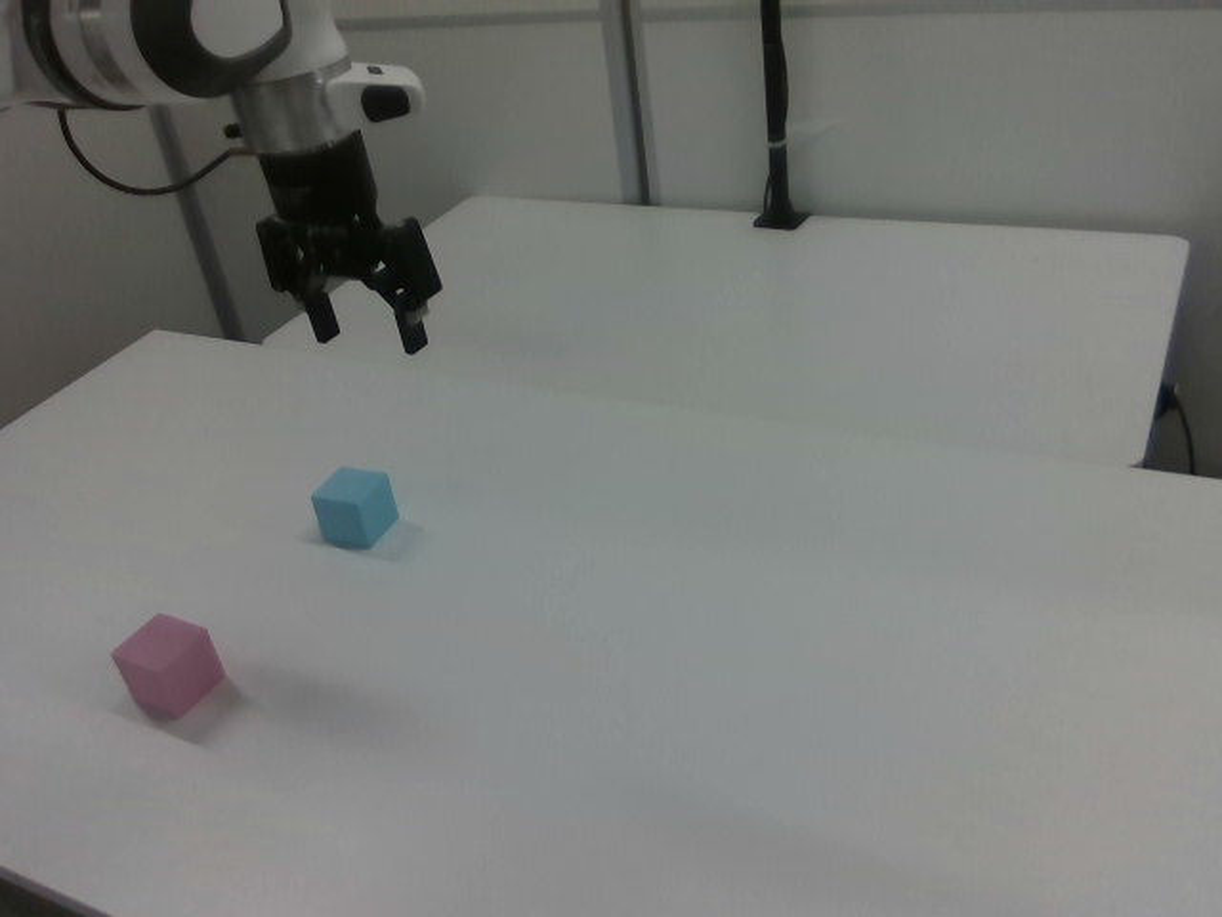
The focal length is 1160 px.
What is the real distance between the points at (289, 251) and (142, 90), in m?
0.217
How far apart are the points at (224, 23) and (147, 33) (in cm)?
4.5
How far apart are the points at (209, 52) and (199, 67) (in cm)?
1.1
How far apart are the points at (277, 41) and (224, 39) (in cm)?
4.7
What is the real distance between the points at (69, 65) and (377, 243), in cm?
23.5
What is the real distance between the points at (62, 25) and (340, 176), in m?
0.196
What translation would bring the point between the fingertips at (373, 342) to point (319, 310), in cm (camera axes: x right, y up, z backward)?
-4.4, 2.6, -0.5
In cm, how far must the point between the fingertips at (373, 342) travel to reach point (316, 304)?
5.5
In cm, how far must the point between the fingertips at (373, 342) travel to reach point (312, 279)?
6.8
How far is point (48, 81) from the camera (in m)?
0.728
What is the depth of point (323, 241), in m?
0.868
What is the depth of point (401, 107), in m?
0.811
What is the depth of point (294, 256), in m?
0.918
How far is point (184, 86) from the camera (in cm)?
69.6
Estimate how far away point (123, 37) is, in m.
0.674
